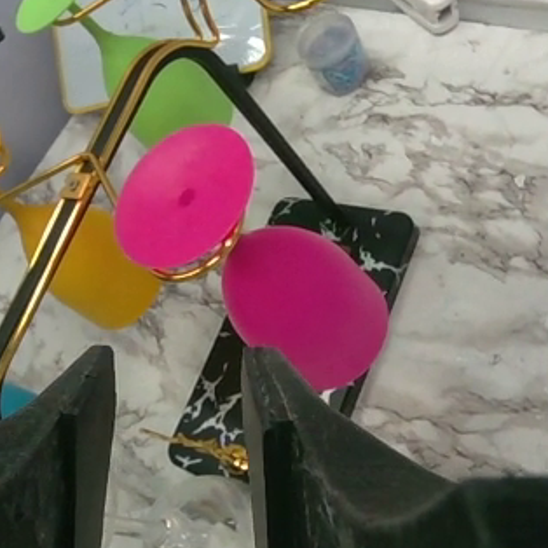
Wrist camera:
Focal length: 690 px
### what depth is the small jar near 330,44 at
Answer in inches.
25.9

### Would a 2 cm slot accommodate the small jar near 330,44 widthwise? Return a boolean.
false

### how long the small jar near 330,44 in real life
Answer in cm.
7.9

